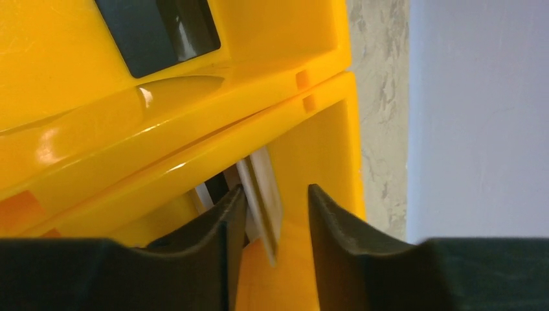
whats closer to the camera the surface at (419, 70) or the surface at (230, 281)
The surface at (230, 281).
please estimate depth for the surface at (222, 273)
81 millimeters.
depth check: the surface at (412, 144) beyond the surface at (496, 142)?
Yes.
